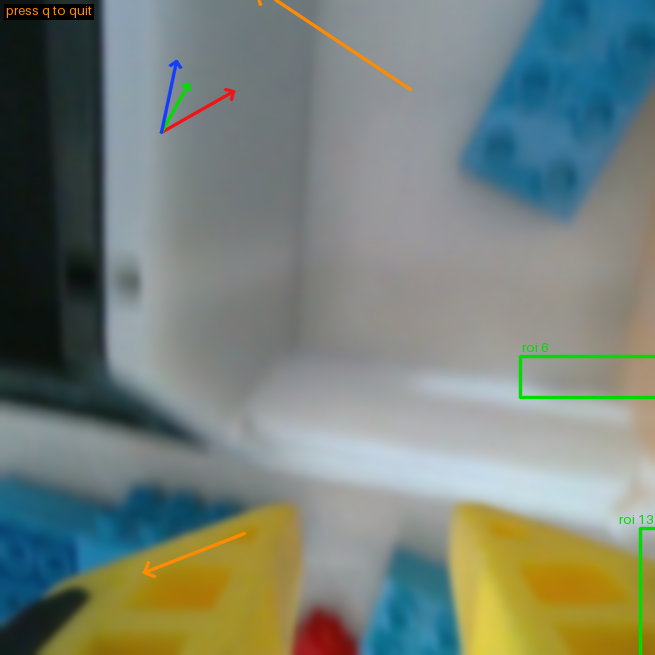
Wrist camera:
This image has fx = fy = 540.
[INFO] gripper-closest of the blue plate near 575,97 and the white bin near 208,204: the white bin
